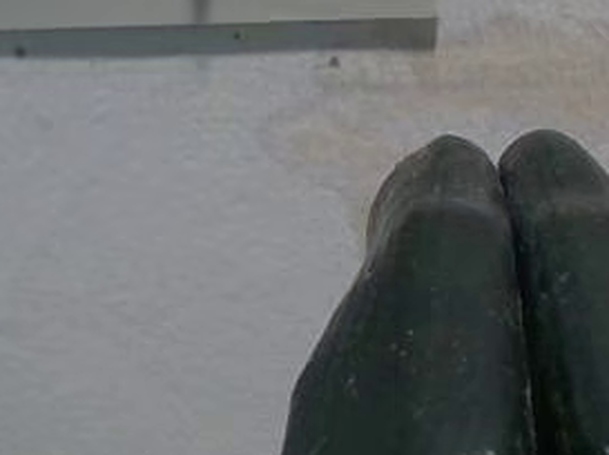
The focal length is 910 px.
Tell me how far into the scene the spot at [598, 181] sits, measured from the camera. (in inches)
3.3
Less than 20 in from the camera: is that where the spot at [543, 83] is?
yes
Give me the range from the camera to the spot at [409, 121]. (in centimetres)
29.5
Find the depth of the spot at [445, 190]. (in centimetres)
7.8
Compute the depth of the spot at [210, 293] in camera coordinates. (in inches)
14.1
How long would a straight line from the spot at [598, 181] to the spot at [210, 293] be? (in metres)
0.283
